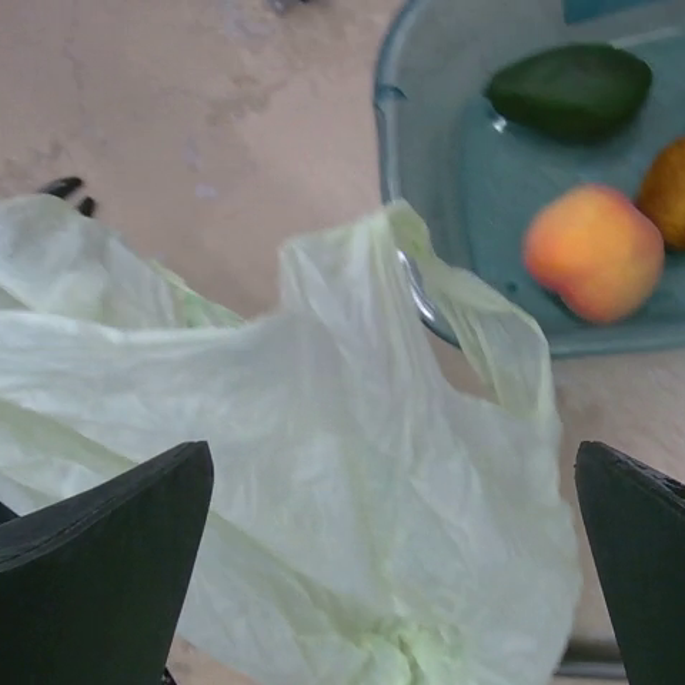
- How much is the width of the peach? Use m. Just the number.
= 0.077
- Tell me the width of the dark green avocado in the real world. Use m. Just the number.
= 0.057
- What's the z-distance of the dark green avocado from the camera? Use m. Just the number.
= 0.377
